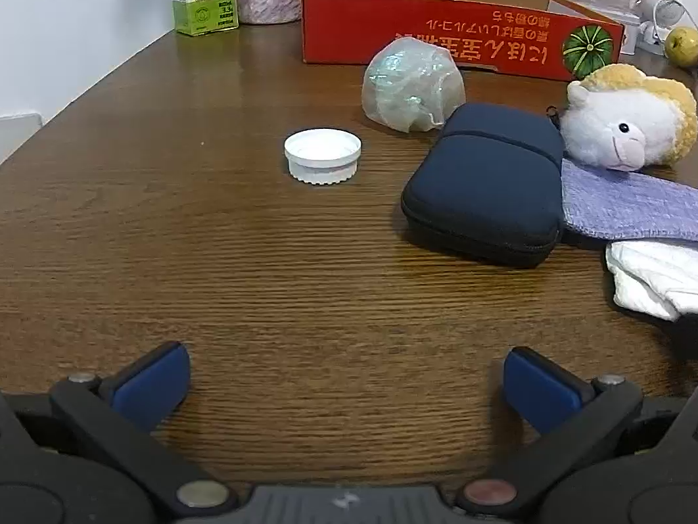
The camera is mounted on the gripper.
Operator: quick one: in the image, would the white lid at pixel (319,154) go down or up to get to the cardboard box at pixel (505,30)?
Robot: up
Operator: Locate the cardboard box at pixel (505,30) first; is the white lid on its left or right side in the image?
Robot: left
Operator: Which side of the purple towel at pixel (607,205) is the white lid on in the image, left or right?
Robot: left
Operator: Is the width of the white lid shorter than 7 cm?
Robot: yes
